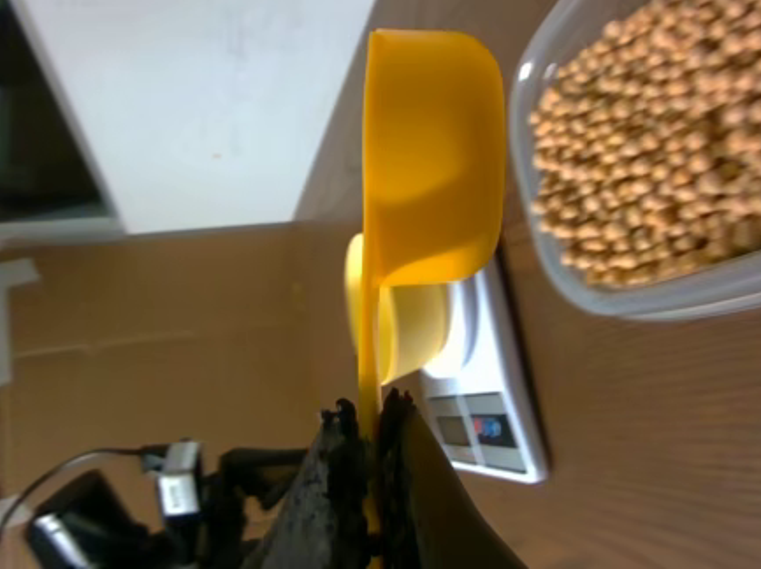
Depth estimate for the scoop at (434, 113), please. Measure in centimeters. Answer in JSON.
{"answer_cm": 10.8}
what sideways move puts the gripper in line with the scoop at (434, 113), in centimeters? Answer in JSON. Use signs: + is right.
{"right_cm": 1.5}
Teleop question: on the wrist feed, do I drive up or down to aim at the scoop at (434, 113)? Answer in JSON.
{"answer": "up"}
